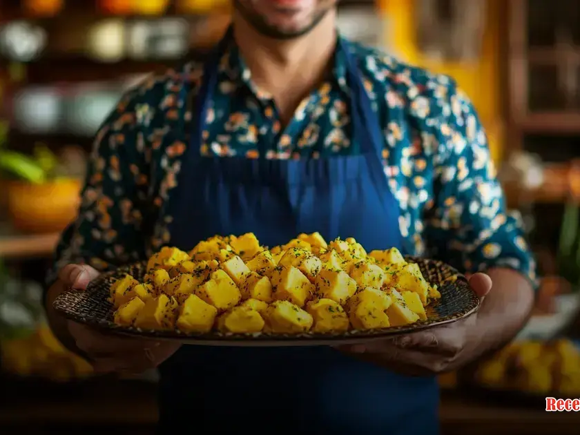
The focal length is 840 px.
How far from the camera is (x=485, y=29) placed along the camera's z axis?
225 inches

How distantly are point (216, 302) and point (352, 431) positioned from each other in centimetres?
50

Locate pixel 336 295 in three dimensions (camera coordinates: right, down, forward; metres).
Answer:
(0.06, 0.09, 0.99)

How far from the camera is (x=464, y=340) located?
44.4 inches

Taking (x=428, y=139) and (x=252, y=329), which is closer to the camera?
(x=252, y=329)

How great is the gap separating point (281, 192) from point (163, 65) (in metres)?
4.44

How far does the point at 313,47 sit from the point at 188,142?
275 mm

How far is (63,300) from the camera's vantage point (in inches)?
38.7

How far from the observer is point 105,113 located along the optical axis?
18.0ft

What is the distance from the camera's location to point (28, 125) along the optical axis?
5.64m

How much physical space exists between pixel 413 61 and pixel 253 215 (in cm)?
470

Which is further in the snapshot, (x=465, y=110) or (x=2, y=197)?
(x=2, y=197)

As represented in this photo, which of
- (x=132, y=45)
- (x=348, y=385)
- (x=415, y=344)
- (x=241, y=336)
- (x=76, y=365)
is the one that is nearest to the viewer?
(x=241, y=336)

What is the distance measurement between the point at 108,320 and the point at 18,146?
5.16 meters

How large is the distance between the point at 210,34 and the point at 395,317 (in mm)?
4506

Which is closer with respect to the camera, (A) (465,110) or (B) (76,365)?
(A) (465,110)

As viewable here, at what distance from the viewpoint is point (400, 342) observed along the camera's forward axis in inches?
39.4

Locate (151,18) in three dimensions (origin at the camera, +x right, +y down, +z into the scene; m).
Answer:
(-0.89, -1.29, 5.40)

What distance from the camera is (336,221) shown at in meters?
1.35

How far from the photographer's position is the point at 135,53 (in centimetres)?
550

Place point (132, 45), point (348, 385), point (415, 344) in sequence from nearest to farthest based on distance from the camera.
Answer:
point (415, 344), point (348, 385), point (132, 45)

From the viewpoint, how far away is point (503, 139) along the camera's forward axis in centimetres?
564

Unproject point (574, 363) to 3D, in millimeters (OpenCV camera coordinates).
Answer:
(623, 320, 1843)
